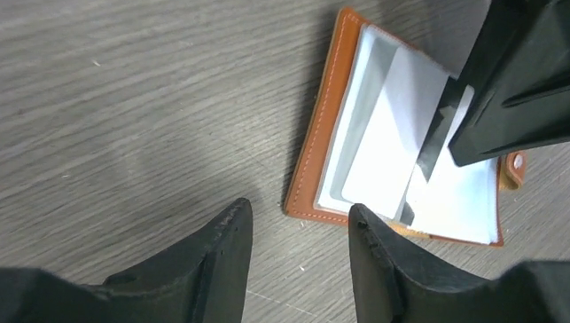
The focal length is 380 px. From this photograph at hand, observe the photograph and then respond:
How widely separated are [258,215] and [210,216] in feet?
0.074

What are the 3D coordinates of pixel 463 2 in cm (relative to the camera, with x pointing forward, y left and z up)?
(24.0, -11.5, 10.3)

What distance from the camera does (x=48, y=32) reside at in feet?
0.455

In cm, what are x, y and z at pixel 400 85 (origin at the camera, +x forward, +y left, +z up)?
(19.9, -6.1, 4.0)

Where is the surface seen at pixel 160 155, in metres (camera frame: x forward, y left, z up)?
(0.158, 0.050, 0.002)

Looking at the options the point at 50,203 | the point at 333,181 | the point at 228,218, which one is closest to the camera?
the point at 228,218

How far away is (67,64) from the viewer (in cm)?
14.2

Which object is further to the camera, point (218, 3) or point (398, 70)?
point (398, 70)

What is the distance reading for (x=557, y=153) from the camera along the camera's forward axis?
30.2cm

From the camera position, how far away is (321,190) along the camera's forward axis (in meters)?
0.185

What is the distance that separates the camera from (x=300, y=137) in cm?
18.8

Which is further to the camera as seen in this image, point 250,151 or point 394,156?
point 394,156

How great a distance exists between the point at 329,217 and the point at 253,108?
0.065 m

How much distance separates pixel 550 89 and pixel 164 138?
0.165m

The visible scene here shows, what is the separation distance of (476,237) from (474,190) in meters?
0.029

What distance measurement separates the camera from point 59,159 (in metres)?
0.142

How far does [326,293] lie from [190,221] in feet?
0.273

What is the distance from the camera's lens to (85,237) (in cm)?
14.7

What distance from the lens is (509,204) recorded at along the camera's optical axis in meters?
0.273

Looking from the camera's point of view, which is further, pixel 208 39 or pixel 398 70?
pixel 398 70

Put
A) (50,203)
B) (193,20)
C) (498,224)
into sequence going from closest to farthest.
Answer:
(50,203) → (193,20) → (498,224)

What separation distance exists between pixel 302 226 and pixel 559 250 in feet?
0.850

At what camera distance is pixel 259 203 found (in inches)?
7.05
